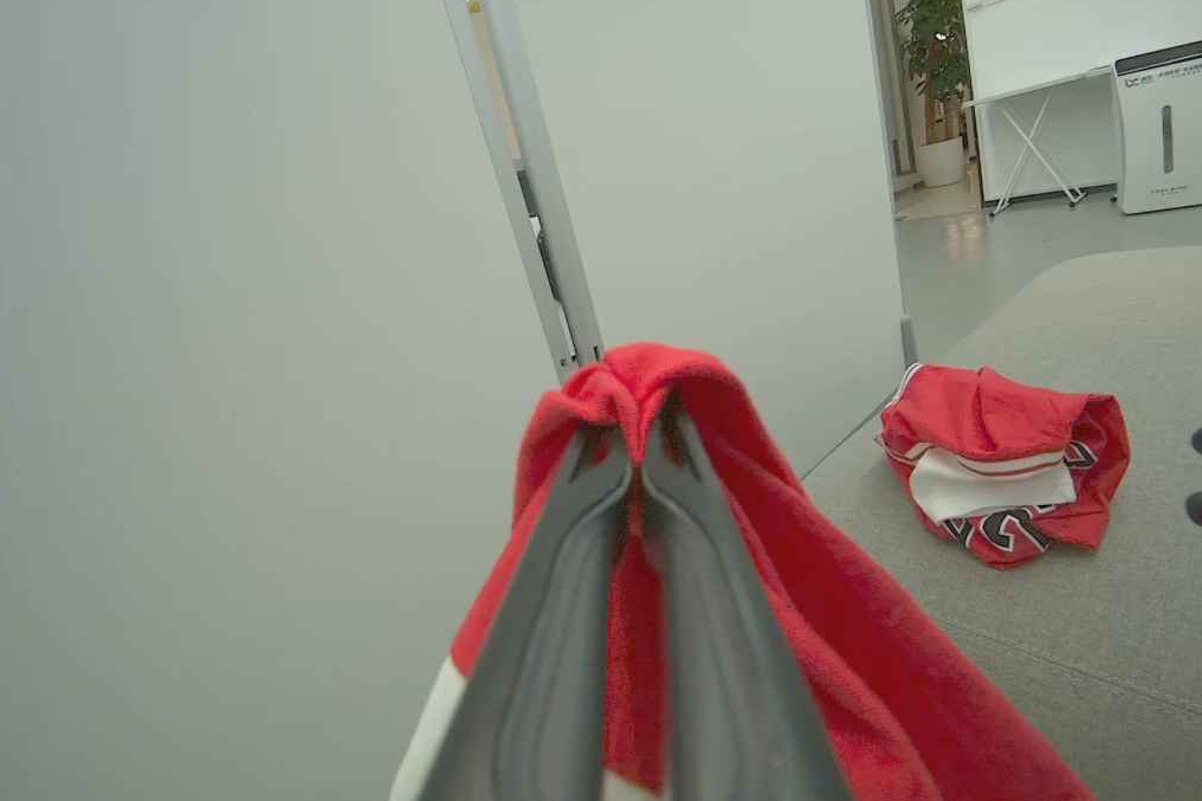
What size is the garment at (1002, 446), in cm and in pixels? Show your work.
Physical span ≈ 13.2 cm
Opposite edges: (978, 555), (1017, 383)
Span in the image = sqrt((1017 - 978)^2 + (555 - 383)^2) = 176 px
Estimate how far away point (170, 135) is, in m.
0.466
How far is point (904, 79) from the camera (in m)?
4.538
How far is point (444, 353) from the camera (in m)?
0.642
